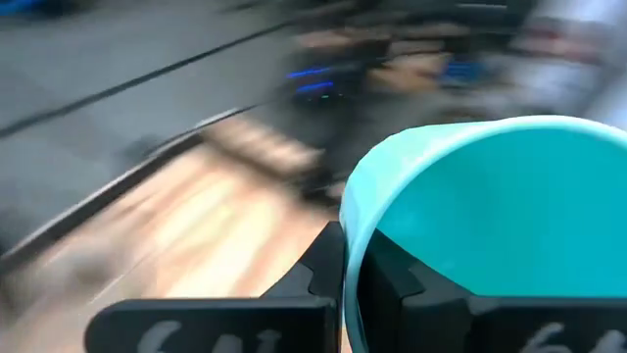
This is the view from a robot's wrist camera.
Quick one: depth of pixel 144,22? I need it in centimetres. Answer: Looking through the camera, pixel 144,22 is about 343.7 cm away.
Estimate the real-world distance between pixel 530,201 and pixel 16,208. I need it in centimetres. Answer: The 3D distance between pixel 530,201 and pixel 16,208 comes to 201.4 cm.
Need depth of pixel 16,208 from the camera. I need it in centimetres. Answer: From the lens, pixel 16,208 is about 147.1 cm away.
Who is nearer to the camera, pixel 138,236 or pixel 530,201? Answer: Looking at pixel 138,236 and pixel 530,201, what sits nearer the lens is pixel 530,201.
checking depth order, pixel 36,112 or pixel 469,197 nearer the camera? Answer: In the comparison between pixel 36,112 and pixel 469,197, the closer to the camera is pixel 469,197.
